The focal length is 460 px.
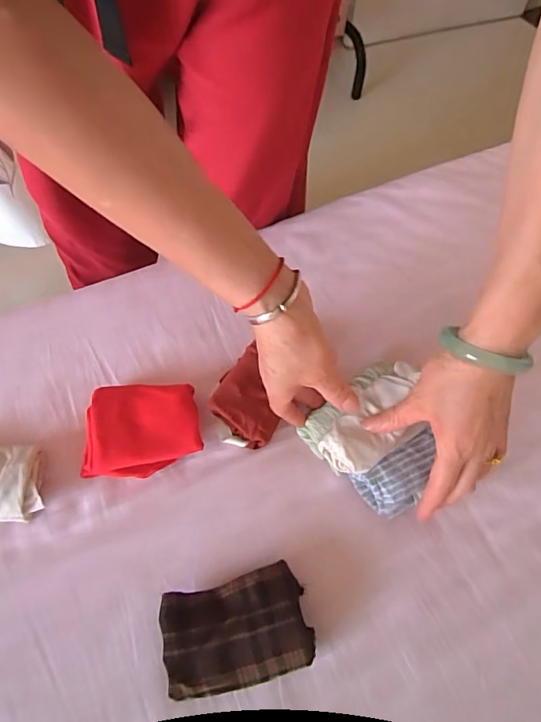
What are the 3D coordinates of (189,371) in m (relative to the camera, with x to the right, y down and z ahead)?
(-0.081, 0.011, 0.462)

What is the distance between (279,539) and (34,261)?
1.006m

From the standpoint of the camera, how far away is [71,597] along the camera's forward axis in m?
0.360

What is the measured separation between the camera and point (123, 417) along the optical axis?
0.402m

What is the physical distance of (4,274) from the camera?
1088 millimetres

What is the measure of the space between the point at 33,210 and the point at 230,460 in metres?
0.786

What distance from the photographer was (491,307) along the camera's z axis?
0.307 m

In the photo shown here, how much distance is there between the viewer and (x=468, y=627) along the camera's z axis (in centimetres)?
36.4

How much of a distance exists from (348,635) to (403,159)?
2.030 metres

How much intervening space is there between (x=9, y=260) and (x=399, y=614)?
112.5 centimetres

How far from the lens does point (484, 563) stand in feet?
1.265

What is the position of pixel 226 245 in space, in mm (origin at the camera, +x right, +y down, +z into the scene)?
(-27, -72, 289)

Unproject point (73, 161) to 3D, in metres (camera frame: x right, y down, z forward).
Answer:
(-0.105, -0.106, 0.246)

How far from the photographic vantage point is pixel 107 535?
1.257ft

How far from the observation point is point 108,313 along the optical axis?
1.612ft

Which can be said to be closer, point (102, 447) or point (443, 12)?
point (102, 447)

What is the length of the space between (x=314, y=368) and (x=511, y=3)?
2235mm

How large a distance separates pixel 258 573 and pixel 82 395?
23.5 centimetres

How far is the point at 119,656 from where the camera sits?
1.132ft

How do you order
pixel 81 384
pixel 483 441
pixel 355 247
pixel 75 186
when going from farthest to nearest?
pixel 355 247 → pixel 81 384 → pixel 483 441 → pixel 75 186

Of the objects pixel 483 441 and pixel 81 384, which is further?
pixel 81 384

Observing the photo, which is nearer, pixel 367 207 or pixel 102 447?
pixel 102 447

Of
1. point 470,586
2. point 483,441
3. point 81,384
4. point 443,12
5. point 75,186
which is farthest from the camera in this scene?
point 443,12
